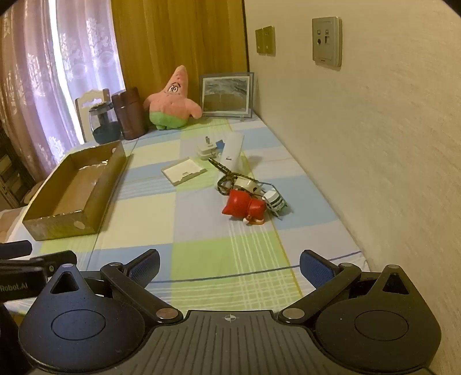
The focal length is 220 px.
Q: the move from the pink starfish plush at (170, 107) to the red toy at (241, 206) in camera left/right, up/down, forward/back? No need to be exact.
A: 220 mm to the right, 325 mm down, 321 mm back
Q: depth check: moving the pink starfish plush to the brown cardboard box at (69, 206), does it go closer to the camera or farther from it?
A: closer
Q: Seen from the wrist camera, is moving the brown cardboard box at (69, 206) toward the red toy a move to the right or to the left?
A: right
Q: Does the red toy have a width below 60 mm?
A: yep
